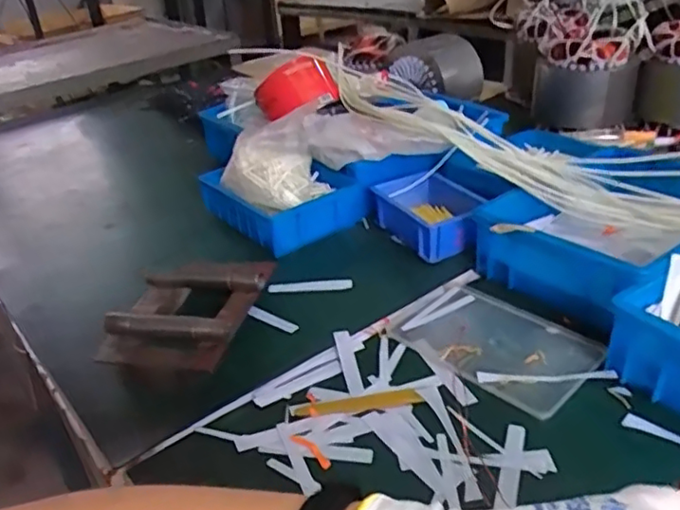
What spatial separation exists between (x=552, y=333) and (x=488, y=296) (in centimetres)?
8.4

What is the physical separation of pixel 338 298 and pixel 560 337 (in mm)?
235

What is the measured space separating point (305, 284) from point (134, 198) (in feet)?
1.514

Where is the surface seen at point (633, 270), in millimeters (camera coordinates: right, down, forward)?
(268, 15, 600)

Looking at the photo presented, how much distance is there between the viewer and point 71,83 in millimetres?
1601

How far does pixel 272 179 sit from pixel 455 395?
39.8 cm

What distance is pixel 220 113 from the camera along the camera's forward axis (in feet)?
3.565

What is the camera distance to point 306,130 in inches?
33.70

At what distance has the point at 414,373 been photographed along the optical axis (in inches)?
23.99

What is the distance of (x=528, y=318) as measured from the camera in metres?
0.675

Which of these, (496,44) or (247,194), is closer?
(247,194)

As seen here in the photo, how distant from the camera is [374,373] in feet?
2.008

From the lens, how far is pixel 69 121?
1.432 metres

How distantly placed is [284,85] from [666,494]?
0.898 m

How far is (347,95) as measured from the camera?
105.3cm

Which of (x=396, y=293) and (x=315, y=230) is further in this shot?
(x=315, y=230)

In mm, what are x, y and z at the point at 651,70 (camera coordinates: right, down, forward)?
(494, -294, 1058)

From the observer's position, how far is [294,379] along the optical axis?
60.2cm

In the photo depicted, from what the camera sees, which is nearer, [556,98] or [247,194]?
[247,194]

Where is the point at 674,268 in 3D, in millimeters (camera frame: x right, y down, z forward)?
(300, 13, 591)

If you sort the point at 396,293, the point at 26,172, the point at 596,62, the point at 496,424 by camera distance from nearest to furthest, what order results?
1. the point at 496,424
2. the point at 396,293
3. the point at 596,62
4. the point at 26,172

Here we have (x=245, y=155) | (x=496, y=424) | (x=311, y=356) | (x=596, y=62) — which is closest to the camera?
(x=496, y=424)

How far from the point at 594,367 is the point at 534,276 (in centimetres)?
12.2
